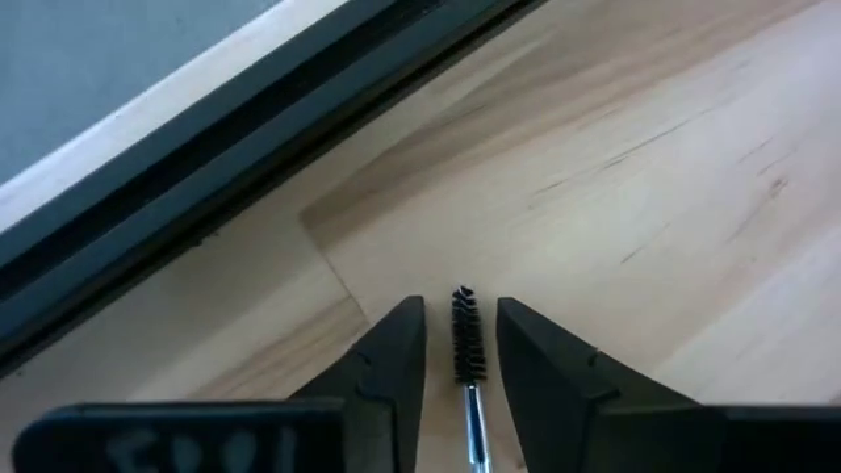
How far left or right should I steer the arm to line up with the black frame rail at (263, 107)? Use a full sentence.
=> The side-to-side move that centers the gripper on the black frame rail at (263, 107) is 4.5 centimeters left.
